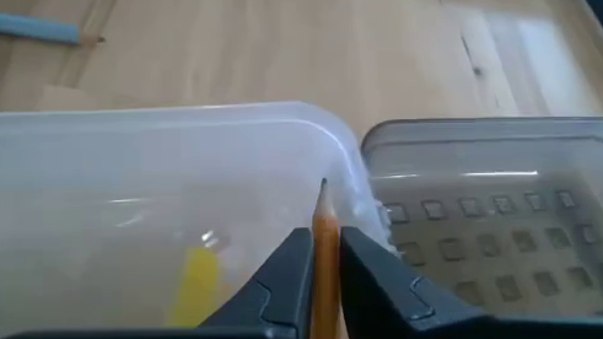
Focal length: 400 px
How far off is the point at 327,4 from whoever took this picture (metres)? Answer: 0.229 metres.
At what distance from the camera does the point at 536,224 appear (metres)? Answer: 0.168 metres.
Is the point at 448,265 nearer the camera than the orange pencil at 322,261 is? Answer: No.
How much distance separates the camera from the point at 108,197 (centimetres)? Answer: 12.7 centimetres.
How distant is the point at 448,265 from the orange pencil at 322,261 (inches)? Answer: 2.9 inches.
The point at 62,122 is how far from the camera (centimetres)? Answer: 11.3 centimetres.
